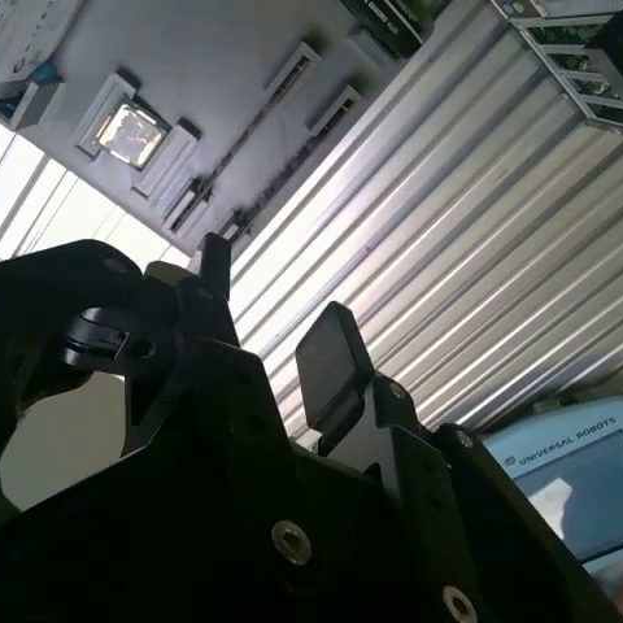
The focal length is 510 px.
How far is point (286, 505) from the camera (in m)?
0.071
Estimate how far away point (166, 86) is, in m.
0.318
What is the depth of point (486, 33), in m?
0.310
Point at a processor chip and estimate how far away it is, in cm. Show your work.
Location: (131, 135)
Edges: (108, 117), (154, 151)
Size in pixels = √((154 - 108)² + (151 - 117)²) = 57 px
Physical size ≈ 3.4 cm
Distance from the camera = focal length × physical size / size in pixels = 510 × 3.4 / 57 = 30.4 cm
